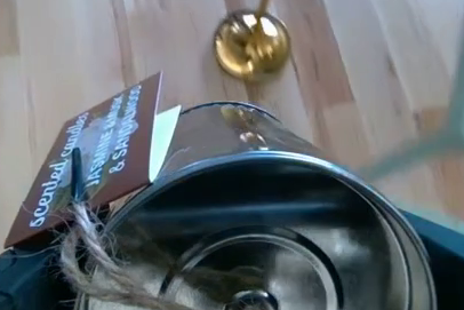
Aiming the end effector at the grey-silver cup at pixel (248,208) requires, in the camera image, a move up.
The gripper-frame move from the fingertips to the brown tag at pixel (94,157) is 3.6 cm left, 2.5 cm up and 1.9 cm back.
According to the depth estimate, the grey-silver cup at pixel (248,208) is 7.5 cm from the camera.
